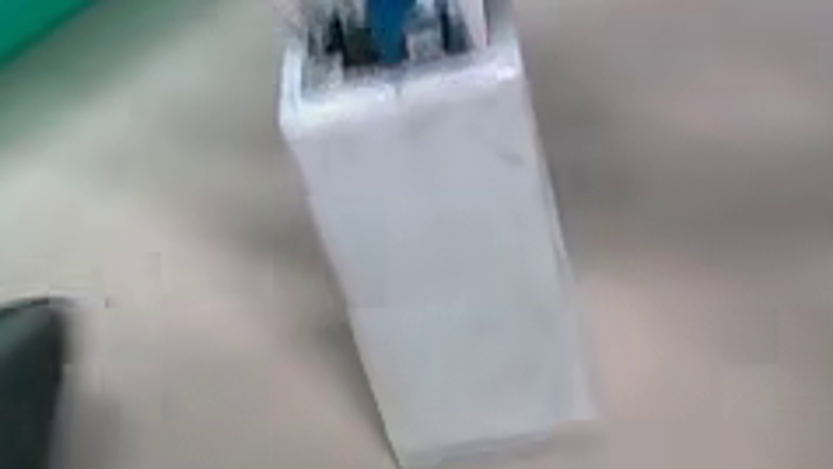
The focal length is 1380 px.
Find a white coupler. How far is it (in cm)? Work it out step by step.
Position in the image: (439, 253)
Endpoints: (319, 236), (551, 184)
Size in the image = sqrt((551 - 319)**2 + (236 - 184)**2) = 238 px
Physical size ~ 1.6 cm
Distance from the camera = focal length * physical size / size in the image = 1380 * 1.6 / 238 = 9.3 cm
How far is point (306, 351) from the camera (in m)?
0.121
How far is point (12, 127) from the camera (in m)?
0.155
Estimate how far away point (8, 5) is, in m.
0.152
